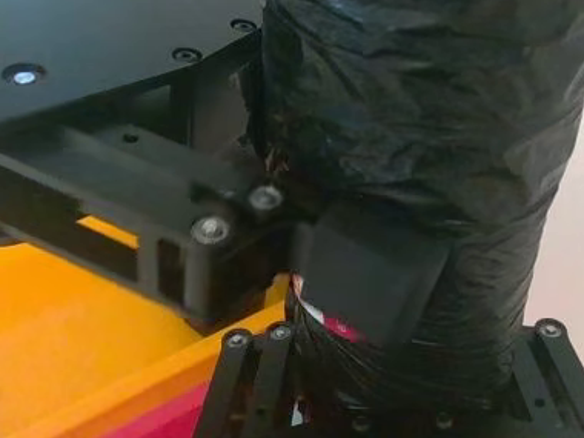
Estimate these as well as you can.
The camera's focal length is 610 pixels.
Prompt: Which of point (159, 386) or point (578, 36) is the shorter distance from the camera?
Response: point (578, 36)

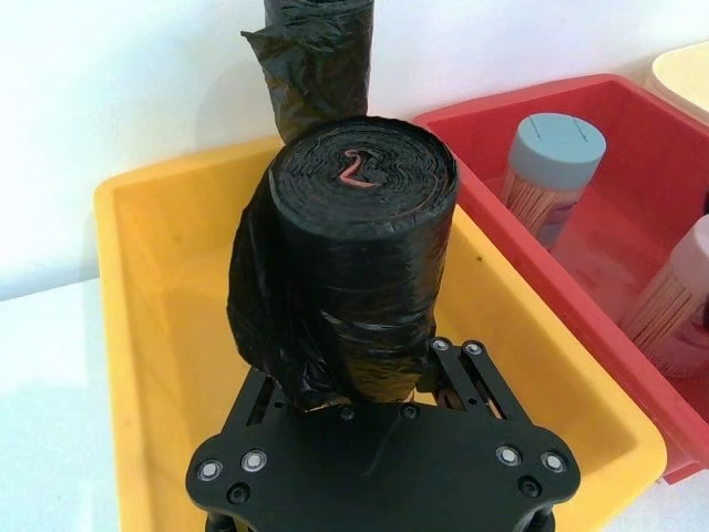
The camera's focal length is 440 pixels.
Prompt: Which of point (585, 146) or point (376, 106) is the shorter distance from the camera?
Response: point (585, 146)

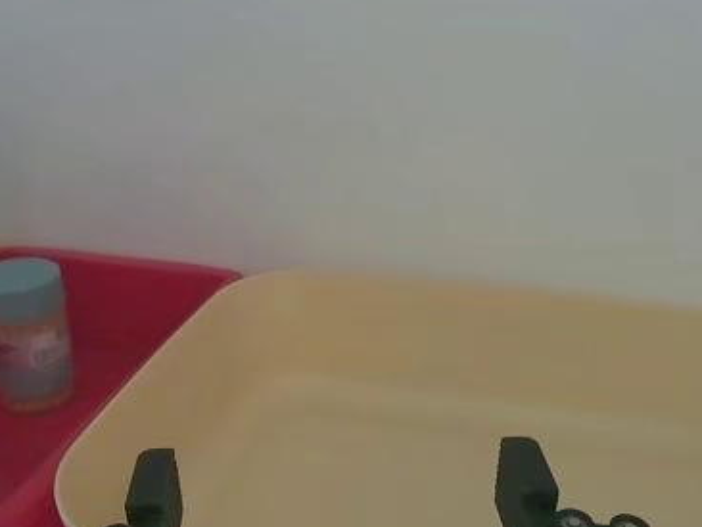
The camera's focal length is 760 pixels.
Prompt: Which of point (160, 437) or point (275, 290) is the shorter distance from the camera?
Response: point (160, 437)

